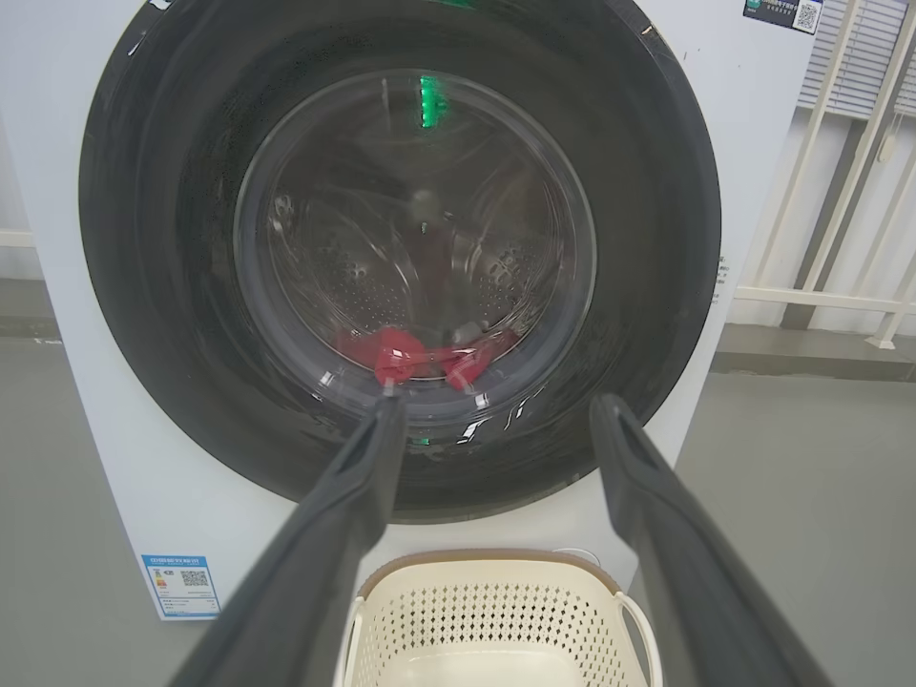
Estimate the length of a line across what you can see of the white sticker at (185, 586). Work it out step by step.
Real size ~ 7.0 cm
Edge pixels: (151, 586), (213, 586)
Apparent size = 213 - 151 = 62 px
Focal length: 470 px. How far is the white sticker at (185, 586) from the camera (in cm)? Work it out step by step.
Distance = focal length * real size / apparent size = 470 * 7.0 / 62 = 53.1 cm
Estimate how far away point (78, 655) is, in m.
0.53
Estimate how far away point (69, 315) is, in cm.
37.9
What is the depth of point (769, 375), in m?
1.51
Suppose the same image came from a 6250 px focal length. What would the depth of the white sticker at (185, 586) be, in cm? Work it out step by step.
Distance = focal length * real size / apparent size = 6250 * 7.0 / 62 = 705.6 cm
